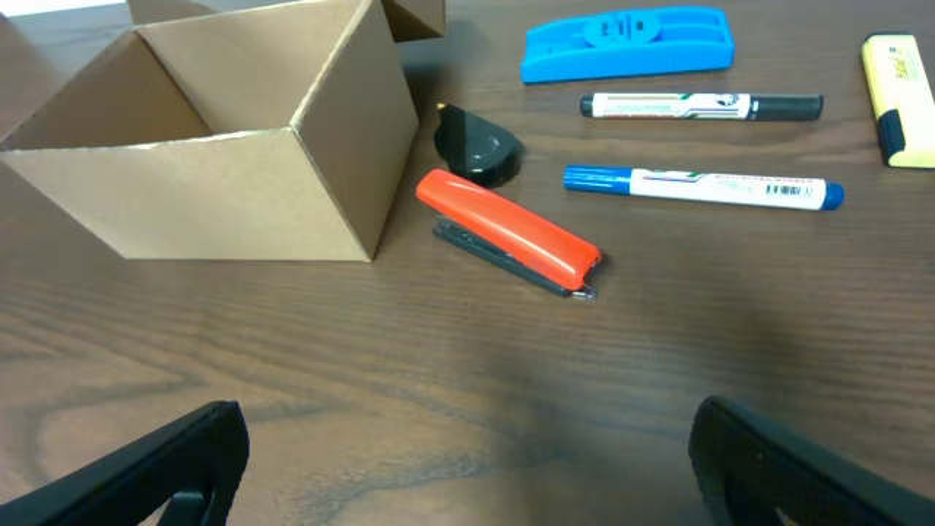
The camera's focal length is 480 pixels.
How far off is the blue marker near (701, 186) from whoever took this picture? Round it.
About 25 cm from the camera.

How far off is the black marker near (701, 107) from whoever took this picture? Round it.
About 29 cm from the camera.

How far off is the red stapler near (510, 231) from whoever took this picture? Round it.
About 23 cm from the camera.

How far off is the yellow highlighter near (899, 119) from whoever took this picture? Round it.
About 25 cm from the camera.

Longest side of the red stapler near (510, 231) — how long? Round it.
Probably 10 cm.

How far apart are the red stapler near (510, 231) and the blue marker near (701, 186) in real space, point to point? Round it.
Looks like 11 cm.

